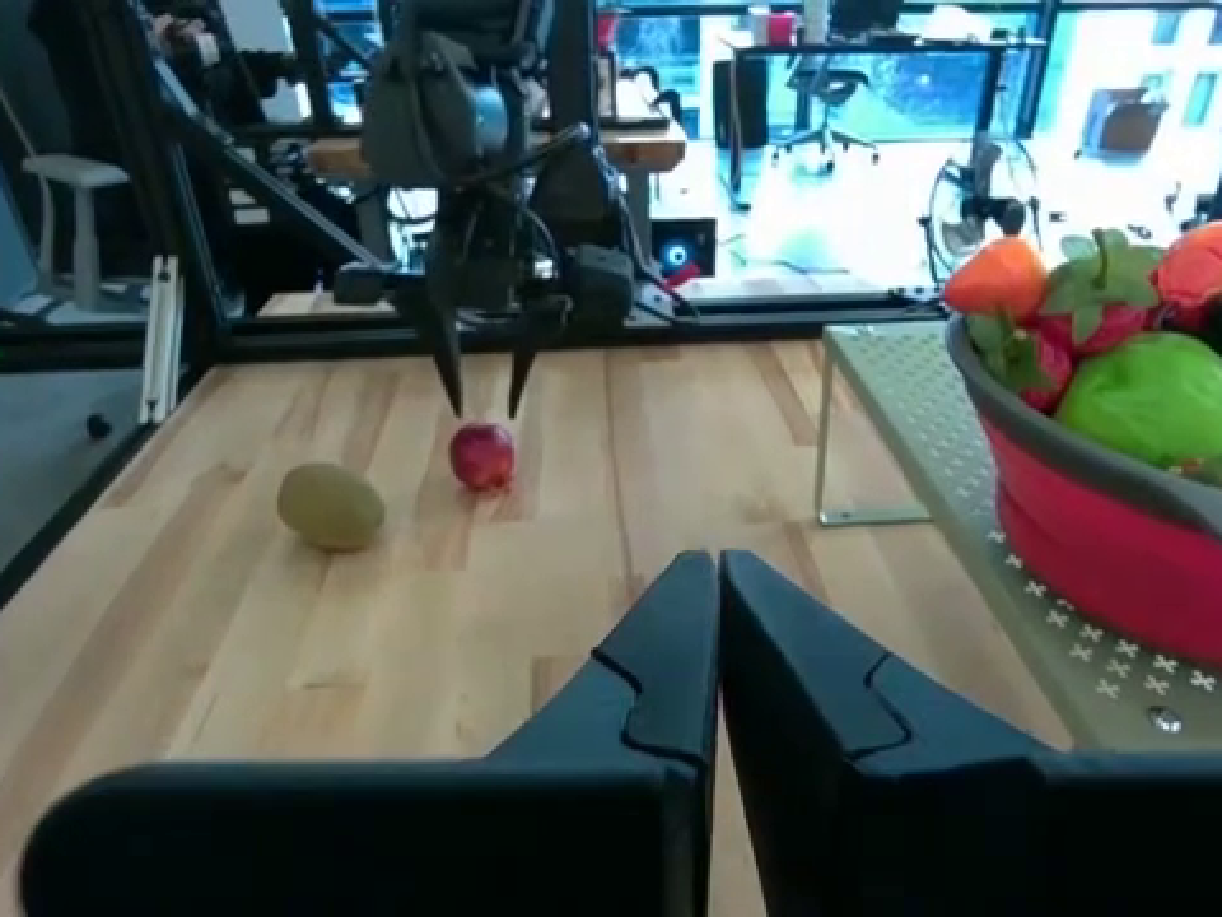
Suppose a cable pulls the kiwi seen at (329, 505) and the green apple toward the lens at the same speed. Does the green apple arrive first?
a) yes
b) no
a) yes
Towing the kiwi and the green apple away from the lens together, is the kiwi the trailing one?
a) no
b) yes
a) no
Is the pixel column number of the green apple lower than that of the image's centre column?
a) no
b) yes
a) no
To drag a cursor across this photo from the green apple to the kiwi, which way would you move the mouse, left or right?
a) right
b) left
b) left
